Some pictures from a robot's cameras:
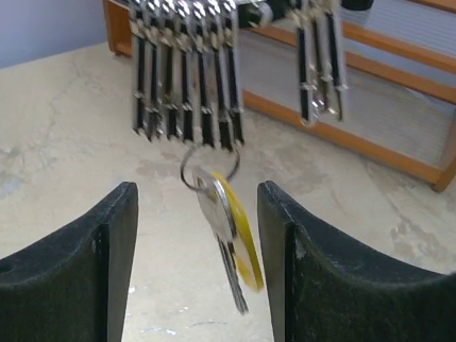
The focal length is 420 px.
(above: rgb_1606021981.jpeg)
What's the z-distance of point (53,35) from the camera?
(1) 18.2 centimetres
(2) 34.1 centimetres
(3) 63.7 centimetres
3
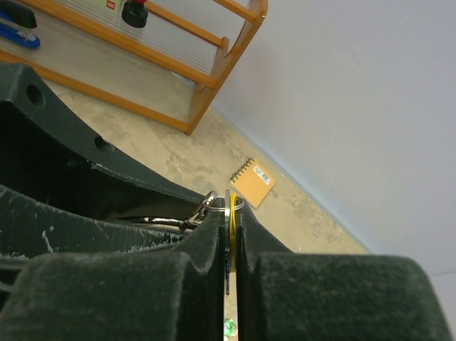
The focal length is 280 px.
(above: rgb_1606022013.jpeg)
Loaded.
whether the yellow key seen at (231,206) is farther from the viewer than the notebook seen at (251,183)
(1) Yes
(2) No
2
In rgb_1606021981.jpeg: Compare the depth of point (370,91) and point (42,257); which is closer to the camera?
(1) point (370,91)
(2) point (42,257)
2
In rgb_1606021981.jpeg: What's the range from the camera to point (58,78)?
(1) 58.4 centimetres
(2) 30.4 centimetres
1
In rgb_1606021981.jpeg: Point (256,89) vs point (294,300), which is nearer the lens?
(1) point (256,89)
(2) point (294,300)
2
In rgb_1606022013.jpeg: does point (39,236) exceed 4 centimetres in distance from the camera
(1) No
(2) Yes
2
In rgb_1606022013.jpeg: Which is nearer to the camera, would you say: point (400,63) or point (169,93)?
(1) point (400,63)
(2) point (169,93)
1
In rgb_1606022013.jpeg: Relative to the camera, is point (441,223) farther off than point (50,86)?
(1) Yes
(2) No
1
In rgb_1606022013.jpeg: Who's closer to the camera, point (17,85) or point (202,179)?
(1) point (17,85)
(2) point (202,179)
1
